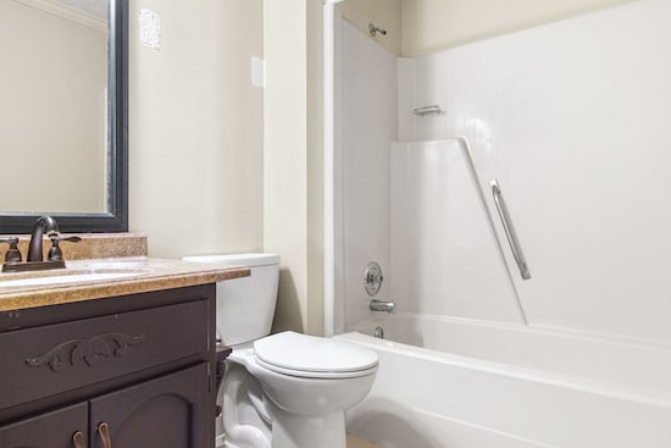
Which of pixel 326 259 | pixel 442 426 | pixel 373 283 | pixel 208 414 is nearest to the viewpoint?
pixel 208 414

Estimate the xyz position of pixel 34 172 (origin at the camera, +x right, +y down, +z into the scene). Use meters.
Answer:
(-0.92, -0.16, 1.27)

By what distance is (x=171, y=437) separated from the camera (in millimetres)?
942

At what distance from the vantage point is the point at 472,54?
7.99ft

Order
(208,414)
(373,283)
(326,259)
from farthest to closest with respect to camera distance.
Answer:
(373,283) → (326,259) → (208,414)

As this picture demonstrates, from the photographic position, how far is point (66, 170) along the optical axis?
1.34 m

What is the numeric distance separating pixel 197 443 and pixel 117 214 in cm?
83

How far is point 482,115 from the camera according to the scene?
2402 millimetres

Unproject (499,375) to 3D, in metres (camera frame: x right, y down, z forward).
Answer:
(0.58, 0.54, 1.48)

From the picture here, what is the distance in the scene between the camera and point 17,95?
1.24 m

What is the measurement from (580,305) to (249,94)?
6.28 ft

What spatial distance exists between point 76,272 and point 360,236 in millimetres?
1455

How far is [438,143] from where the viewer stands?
250cm

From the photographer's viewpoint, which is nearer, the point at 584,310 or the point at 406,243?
the point at 584,310

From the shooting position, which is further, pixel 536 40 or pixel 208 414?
pixel 536 40

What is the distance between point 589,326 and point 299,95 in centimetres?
179

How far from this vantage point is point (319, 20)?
195 centimetres

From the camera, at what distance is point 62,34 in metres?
1.34

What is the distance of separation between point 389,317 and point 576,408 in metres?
1.12

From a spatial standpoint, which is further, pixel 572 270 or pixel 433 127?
pixel 433 127

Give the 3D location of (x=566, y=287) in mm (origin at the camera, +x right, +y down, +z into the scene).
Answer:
(1178, 325, 2146)

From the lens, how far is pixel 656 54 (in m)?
1.94

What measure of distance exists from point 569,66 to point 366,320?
166 centimetres
